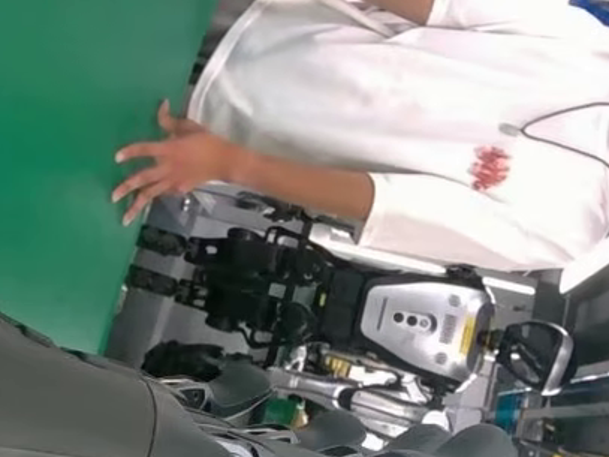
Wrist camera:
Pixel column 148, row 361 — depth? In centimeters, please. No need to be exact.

295 centimeters

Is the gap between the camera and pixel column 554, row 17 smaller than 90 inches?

Yep

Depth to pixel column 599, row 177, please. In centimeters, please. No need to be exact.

107 centimeters

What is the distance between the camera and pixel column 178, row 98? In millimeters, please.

1061 millimeters

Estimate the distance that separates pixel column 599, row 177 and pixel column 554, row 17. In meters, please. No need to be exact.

0.29 meters

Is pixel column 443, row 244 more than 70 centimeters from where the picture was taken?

Yep

